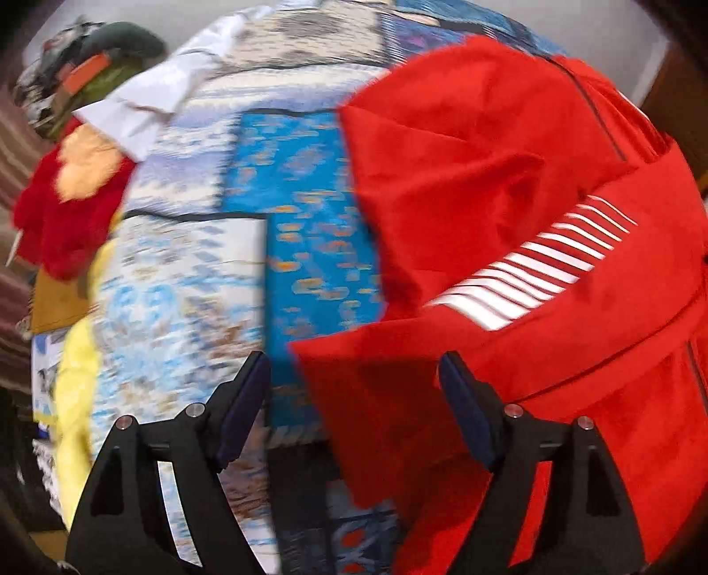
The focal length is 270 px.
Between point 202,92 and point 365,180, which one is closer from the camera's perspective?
point 365,180

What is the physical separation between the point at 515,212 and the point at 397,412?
161 millimetres

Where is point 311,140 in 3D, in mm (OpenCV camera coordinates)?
(-35, -118, 198)

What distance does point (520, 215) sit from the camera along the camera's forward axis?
0.17 m

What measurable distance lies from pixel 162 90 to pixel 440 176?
0.39 metres

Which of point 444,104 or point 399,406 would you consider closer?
point 399,406

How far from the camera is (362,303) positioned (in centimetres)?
17.7

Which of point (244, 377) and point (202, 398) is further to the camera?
point (202, 398)

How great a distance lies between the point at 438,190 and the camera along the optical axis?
0.17 m

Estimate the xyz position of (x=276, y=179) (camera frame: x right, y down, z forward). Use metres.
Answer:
(-0.057, -0.077, 0.181)

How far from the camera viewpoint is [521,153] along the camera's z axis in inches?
6.74

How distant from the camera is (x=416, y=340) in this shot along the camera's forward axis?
13.5cm

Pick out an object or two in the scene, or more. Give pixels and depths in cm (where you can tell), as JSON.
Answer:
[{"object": "white cloth", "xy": [164, 89], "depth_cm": 23.5}, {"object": "large red garment", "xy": [509, 212], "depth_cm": 17.3}, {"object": "yellow blanket", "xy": [75, 398]}, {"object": "blue patchwork cover", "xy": [305, 212], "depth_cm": 17.9}]

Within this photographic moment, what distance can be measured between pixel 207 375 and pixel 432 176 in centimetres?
18.4

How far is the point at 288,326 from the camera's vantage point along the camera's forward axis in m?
0.15

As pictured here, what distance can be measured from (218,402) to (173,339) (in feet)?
0.20

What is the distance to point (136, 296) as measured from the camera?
0.365 feet

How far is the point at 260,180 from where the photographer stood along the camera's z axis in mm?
178
